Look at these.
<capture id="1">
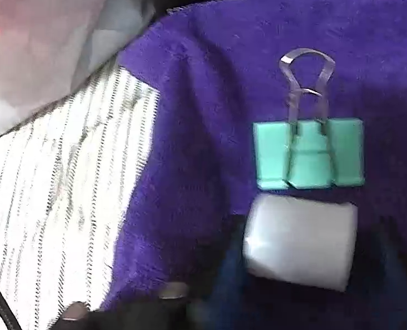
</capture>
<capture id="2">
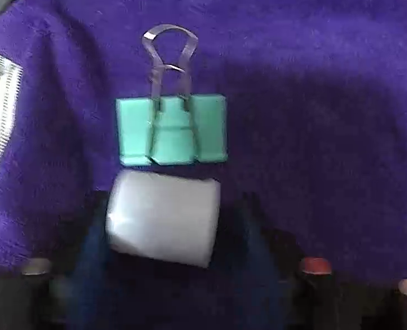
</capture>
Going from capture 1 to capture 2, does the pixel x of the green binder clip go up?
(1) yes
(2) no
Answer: (2) no
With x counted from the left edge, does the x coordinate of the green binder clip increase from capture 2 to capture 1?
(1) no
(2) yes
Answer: (2) yes
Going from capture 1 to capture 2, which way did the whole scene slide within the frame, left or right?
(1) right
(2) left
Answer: (2) left
